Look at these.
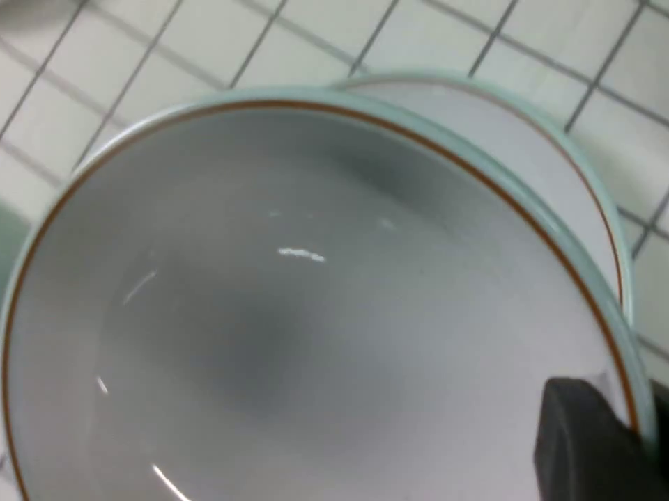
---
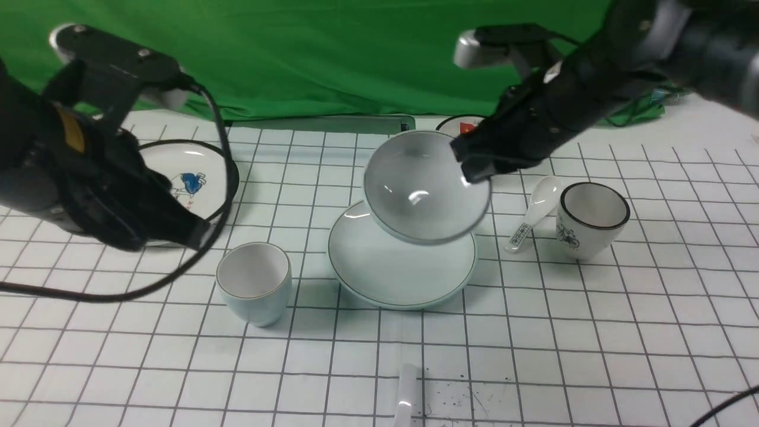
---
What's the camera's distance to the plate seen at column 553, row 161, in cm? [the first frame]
around 24.5 centimeters
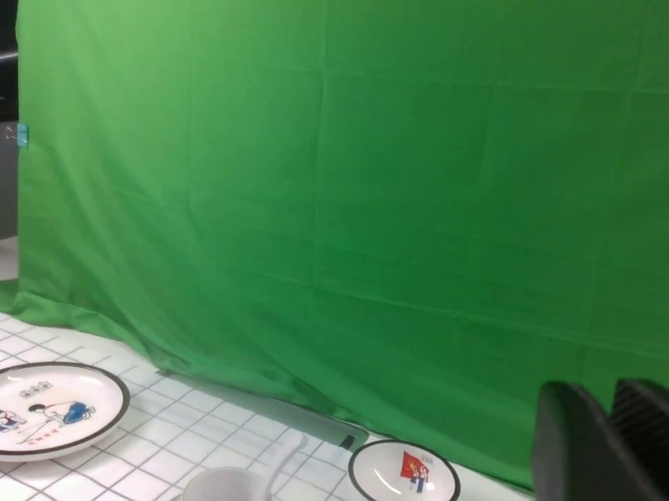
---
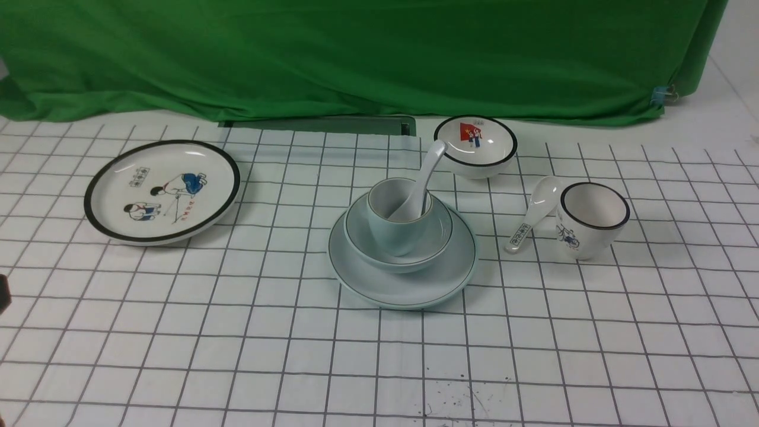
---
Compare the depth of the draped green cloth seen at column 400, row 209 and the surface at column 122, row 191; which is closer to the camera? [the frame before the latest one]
the draped green cloth seen at column 400, row 209
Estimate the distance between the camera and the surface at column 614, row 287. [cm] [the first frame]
around 23.3 centimeters
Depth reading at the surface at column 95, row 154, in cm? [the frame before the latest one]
around 88.4 centimeters
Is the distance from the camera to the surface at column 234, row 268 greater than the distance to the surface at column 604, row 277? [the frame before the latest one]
yes
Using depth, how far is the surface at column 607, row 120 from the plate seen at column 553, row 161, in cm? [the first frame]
around 3.6 centimeters
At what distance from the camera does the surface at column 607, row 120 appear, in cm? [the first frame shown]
around 25.9 centimeters
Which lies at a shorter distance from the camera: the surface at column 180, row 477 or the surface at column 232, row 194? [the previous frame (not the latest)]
the surface at column 180, row 477
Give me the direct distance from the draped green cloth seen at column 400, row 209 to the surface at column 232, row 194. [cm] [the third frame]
around 22.2 centimeters
